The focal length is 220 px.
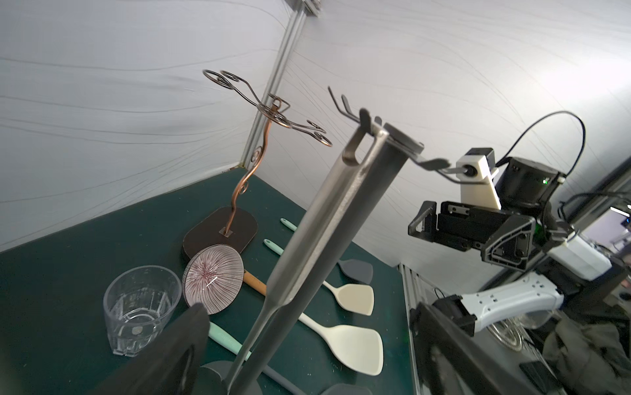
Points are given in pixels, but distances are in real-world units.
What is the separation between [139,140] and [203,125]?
173 millimetres

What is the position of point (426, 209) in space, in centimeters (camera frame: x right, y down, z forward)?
(18.9, 3.0, 36.7)

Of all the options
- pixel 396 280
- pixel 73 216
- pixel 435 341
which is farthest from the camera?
pixel 396 280

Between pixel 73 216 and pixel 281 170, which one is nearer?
pixel 73 216

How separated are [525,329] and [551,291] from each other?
71.7cm

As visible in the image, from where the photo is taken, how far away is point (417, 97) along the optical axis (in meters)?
0.683

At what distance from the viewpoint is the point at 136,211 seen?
49.1cm

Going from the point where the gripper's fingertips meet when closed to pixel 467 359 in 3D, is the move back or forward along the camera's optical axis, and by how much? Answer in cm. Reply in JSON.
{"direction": "back", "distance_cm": 2.9}

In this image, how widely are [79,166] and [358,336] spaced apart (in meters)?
0.601

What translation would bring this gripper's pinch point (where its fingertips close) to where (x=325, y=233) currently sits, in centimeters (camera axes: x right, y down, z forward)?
(0.8, -2.7, 3.5)

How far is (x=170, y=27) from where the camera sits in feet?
1.278

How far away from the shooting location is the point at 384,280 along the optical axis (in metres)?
0.720

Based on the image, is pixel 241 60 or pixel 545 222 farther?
pixel 241 60

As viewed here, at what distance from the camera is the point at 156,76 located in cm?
41.7

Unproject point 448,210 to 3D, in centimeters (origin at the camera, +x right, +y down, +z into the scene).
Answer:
(23.2, 3.2, 37.5)

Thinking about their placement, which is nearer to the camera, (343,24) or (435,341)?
(435,341)

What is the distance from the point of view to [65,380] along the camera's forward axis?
26.1cm

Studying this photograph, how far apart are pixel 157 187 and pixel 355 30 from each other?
2.296 ft

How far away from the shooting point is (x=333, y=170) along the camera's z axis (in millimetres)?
121

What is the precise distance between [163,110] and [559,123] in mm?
998

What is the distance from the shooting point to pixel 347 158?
116 millimetres

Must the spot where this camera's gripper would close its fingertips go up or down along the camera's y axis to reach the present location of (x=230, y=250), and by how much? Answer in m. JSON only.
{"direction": "down", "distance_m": 0.056}

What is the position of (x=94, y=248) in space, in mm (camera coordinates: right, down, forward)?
(-385, 96, 391)

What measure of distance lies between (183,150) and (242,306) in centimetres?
39.9

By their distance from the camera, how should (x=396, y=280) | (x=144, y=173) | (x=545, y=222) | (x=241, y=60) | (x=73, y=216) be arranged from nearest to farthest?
(x=545, y=222) < (x=73, y=216) < (x=144, y=173) < (x=241, y=60) < (x=396, y=280)

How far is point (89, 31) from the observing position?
298 millimetres

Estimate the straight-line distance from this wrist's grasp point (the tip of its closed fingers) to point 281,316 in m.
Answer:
0.100
